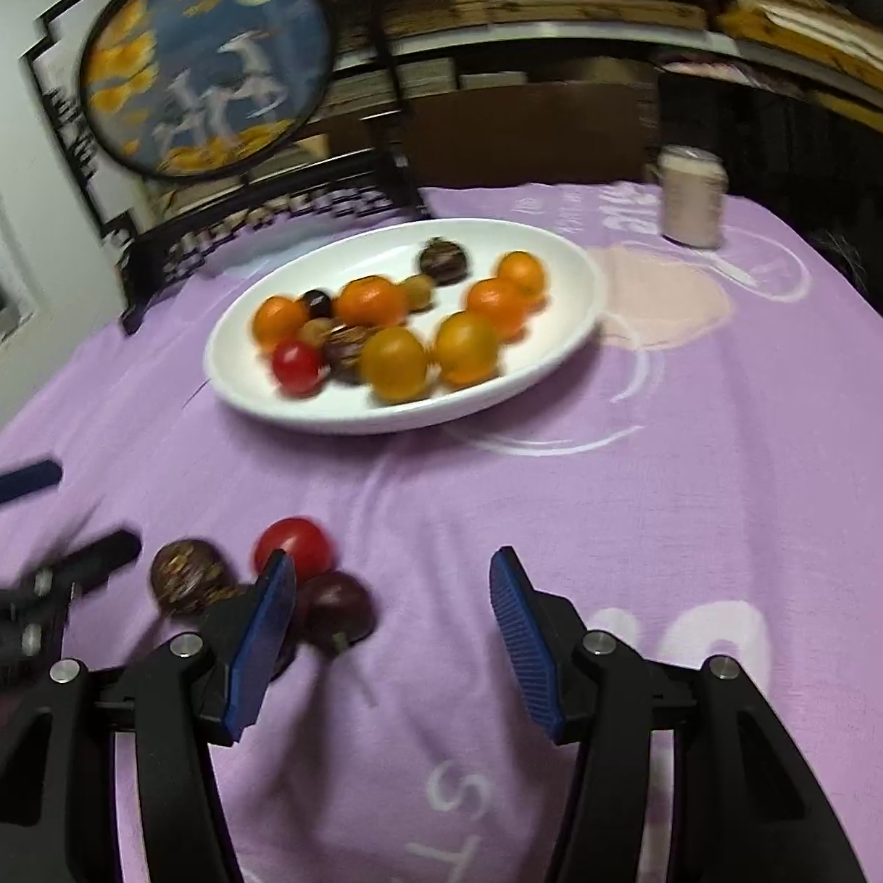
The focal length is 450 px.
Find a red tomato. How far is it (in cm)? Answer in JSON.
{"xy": [311, 549], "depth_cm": 16.1}
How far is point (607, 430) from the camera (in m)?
0.193
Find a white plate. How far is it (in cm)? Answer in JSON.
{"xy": [576, 284], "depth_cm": 25.2}
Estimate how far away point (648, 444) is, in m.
0.180
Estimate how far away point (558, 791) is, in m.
0.097
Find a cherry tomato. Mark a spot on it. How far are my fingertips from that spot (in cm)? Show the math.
Where the fingertips would meet: at (399, 568), depth ≈ 12.9 cm
Cherry tomato: at (299, 369), depth ≈ 23.7 cm
Forward = object depth - fingertip depth = 23.7 - 12.9 = 10.8 cm
Right of the fingertips ≈ -5.4 cm
Down from the fingertips ≈ -7.8 cm
Straight-line distance = sqrt(forward^2 + right^2 + down^2) = sqrt(10.8^2 + (-5.4)^2 + (-7.8)^2) = 14.4 cm
